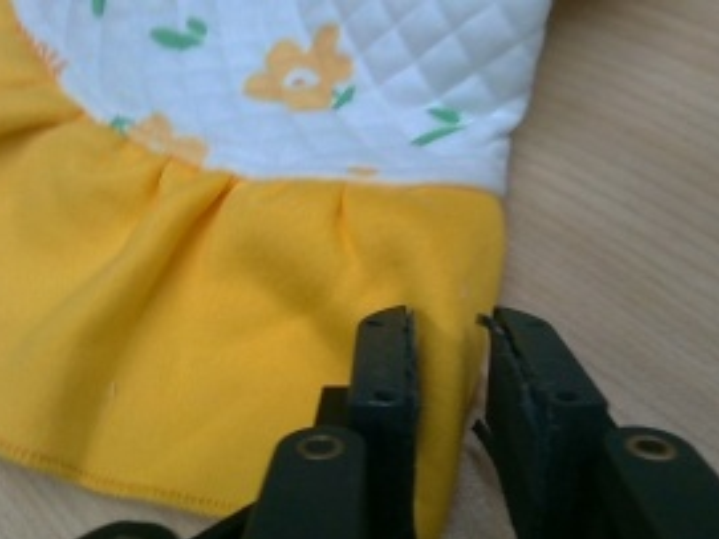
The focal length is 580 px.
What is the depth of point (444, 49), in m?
0.136
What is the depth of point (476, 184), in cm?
12.7
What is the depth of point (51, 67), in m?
0.162
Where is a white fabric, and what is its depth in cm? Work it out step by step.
Location: (152, 59)
Edge pixels: (72, 95), (526, 95)
Size in the image = 526 - 72 = 454 px
Actual size: about 12.2 cm
Distance = focal length * actual size / size in the image = 580 * 12.2 / 454 = 15.6 cm
